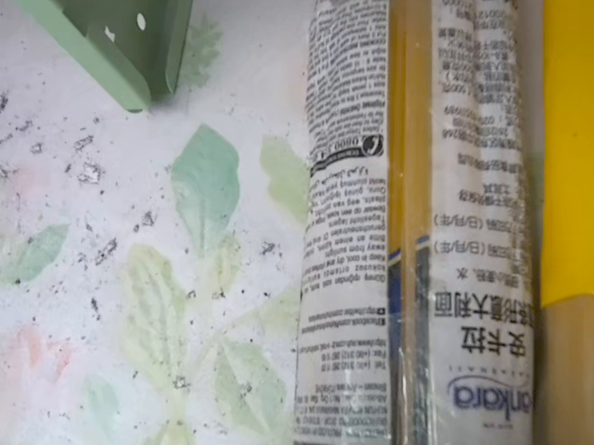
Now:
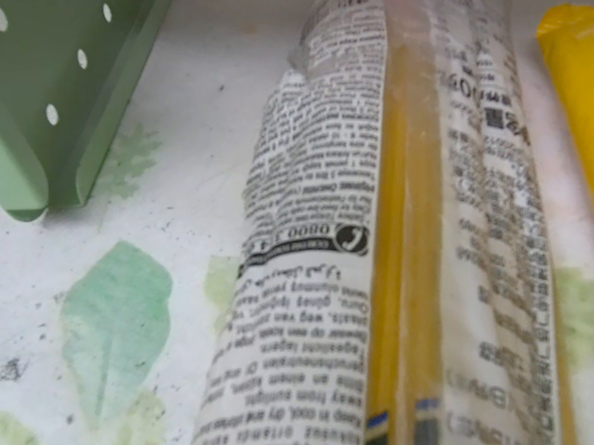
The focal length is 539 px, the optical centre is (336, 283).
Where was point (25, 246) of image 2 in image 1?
[140, 129]
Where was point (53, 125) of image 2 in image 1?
[143, 30]
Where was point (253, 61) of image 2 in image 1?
out of view
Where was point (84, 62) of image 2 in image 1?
out of view
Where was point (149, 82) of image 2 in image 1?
out of view
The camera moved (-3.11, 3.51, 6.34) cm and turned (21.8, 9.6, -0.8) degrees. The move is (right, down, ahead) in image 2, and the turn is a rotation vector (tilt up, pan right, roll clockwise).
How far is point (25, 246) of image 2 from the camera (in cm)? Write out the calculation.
In image 1: (140, 129)
Lens distortion: small, but non-square pixels can throw off triangulation
Estimated depth ≈ 16.3 cm
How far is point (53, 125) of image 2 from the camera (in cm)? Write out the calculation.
In image 1: (143, 30)
Lens distortion: small, but non-square pixels can throw off triangulation
Estimated depth ≈ 17.1 cm
